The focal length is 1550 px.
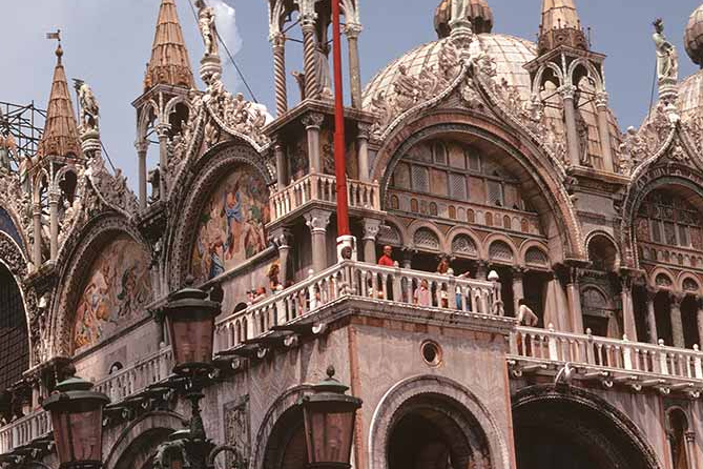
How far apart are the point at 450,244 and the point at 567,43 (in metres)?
5.58

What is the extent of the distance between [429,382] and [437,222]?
6.64m

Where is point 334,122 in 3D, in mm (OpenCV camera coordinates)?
(-301, -1998, 27677)

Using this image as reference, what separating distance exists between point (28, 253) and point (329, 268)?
53.0ft

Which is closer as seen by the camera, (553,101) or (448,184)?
(448,184)

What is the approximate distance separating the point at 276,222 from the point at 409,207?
9.28 feet

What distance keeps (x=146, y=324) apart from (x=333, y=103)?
797 cm

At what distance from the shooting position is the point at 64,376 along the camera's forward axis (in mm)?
35957

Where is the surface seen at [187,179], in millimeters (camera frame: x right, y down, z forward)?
(-3349, -1127, 31597)

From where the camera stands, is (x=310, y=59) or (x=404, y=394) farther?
(x=310, y=59)

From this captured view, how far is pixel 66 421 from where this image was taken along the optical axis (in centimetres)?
1553

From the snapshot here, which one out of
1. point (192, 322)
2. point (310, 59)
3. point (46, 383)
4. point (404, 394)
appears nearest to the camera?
point (192, 322)

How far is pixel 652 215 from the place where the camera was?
32.8 m

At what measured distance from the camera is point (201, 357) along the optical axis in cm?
1570

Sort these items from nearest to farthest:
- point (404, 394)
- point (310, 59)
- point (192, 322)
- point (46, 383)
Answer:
point (192, 322), point (404, 394), point (310, 59), point (46, 383)

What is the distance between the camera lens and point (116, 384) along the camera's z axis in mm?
28890

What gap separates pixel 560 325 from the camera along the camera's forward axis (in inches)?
1190

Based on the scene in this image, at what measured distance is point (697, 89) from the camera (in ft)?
173

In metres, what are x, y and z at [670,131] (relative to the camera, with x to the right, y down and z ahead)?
(6.75, -2.16, 32.94)

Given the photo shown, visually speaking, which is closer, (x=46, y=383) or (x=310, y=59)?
(x=310, y=59)

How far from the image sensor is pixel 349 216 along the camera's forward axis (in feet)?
90.4

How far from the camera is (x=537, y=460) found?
90.6 feet

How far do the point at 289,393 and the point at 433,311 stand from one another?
2565mm
